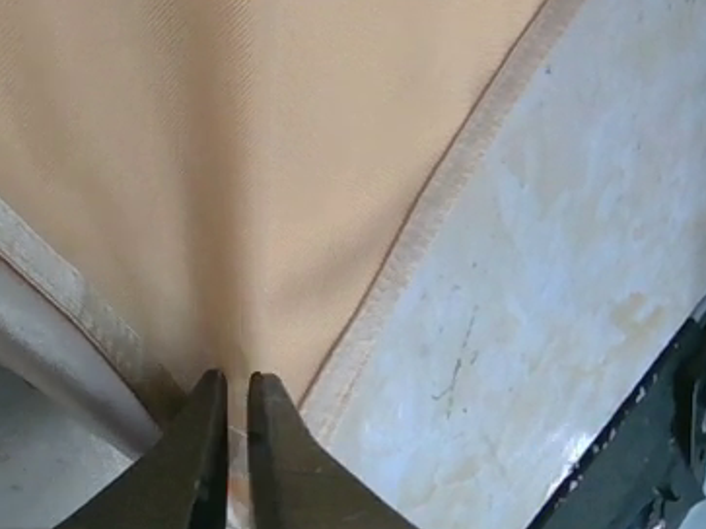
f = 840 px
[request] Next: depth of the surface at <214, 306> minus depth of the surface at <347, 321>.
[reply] -1.4 inches
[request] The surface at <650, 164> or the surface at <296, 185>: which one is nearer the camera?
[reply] the surface at <296, 185>
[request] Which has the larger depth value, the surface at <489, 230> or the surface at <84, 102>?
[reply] the surface at <489, 230>
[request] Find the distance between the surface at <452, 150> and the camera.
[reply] 8.0 inches
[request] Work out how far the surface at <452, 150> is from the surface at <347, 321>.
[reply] 1.9 inches
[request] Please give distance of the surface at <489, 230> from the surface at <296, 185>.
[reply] 3.1 inches
